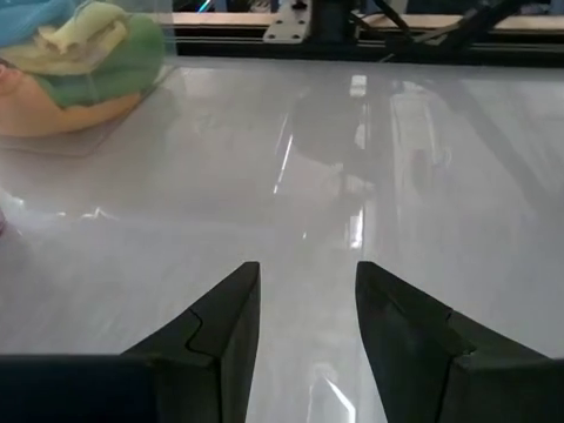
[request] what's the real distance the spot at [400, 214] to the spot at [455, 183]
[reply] 2.4 in
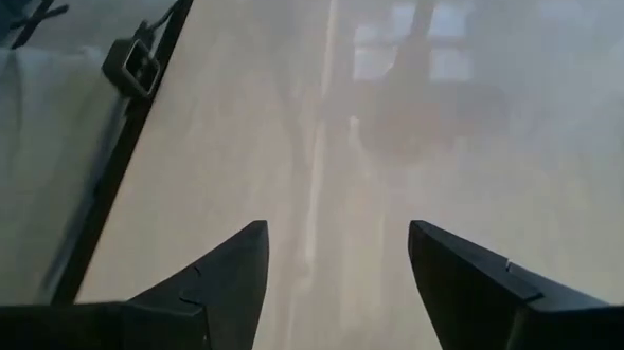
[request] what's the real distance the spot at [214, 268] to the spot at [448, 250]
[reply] 2.1 in
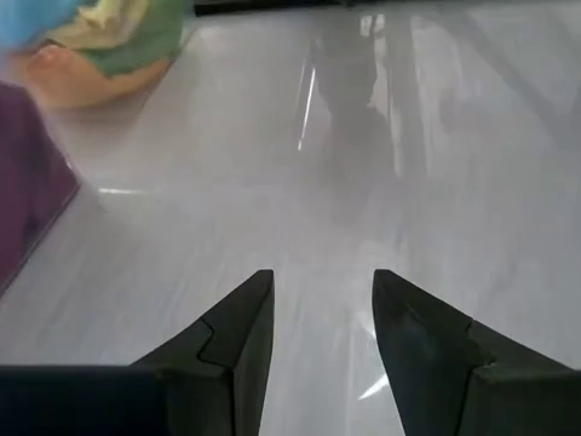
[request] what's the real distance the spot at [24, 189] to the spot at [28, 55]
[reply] 6.0 in
